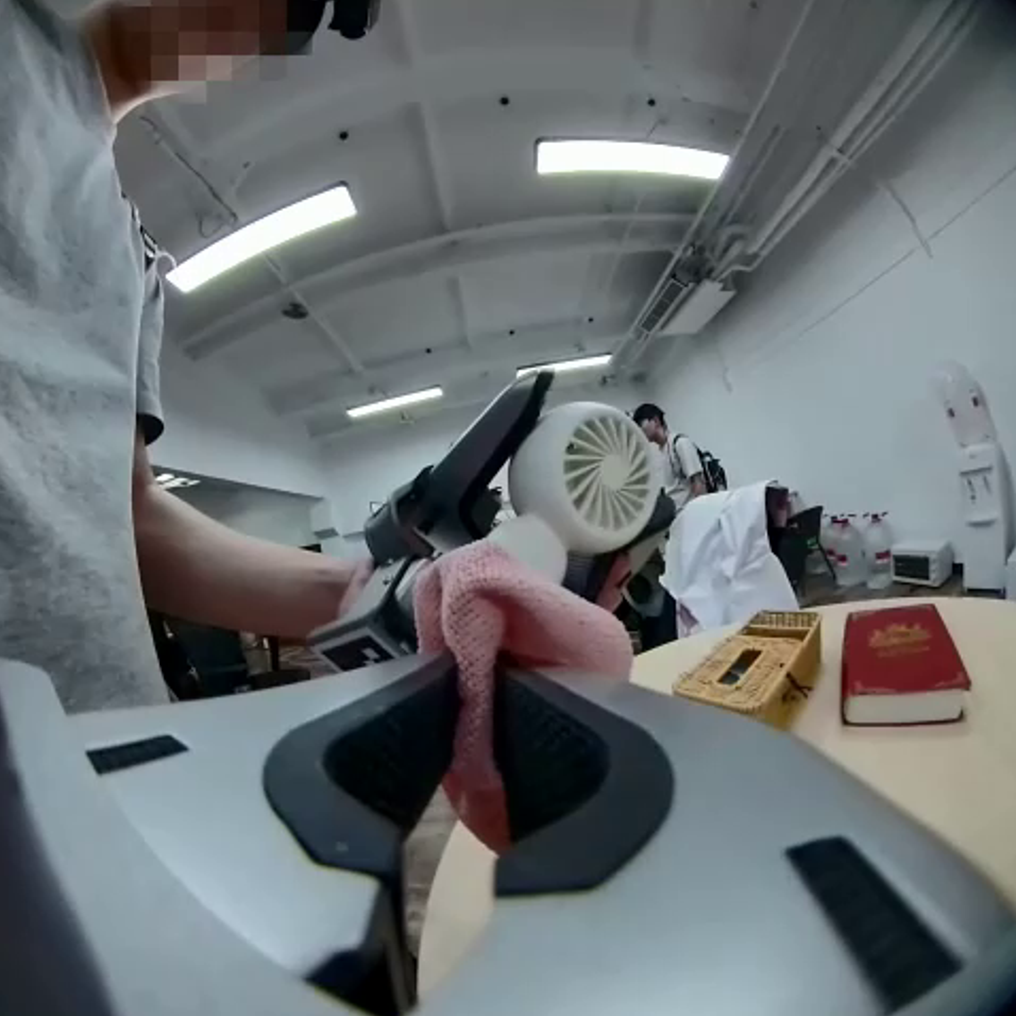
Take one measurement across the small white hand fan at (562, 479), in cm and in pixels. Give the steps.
Actual size ~ 6.7 cm
Edges: (519, 449), (639, 534)
Size in the image = sqrt((639 - 519)**2 + (534 - 449)**2) = 147 px
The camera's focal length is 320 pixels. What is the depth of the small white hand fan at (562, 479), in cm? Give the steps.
Distance from the camera = focal length * actual size / size in the image = 320 * 6.7 / 147 = 14.6 cm
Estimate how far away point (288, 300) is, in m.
2.415
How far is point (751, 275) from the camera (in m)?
2.285
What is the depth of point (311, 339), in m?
3.092
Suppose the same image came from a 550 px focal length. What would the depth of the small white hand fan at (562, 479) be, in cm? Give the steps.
Distance from the camera = focal length * actual size / size in the image = 550 * 6.7 / 147 = 25.1 cm
